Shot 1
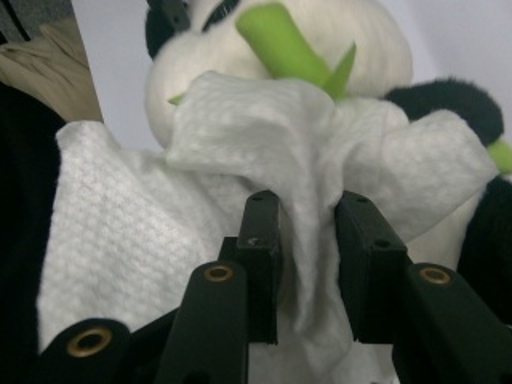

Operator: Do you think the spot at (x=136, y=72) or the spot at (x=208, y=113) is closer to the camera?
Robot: spot at (x=208, y=113)
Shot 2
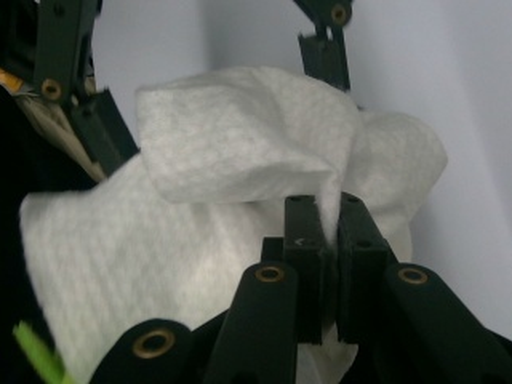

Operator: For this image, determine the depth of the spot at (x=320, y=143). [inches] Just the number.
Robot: 4.3
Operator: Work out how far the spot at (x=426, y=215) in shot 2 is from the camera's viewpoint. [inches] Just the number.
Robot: 8.1
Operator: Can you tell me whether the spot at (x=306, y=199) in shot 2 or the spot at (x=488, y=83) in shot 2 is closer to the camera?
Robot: spot at (x=306, y=199) in shot 2
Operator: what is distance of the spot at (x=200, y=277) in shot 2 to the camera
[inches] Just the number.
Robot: 4.2
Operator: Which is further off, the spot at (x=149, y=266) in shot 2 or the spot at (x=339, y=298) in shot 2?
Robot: spot at (x=149, y=266) in shot 2
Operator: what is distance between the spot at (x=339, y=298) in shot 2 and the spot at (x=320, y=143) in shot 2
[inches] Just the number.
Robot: 1.9
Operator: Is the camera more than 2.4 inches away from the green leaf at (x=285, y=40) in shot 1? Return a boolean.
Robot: True
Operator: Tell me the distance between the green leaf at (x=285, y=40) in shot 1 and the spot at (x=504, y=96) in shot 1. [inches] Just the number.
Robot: 8.7
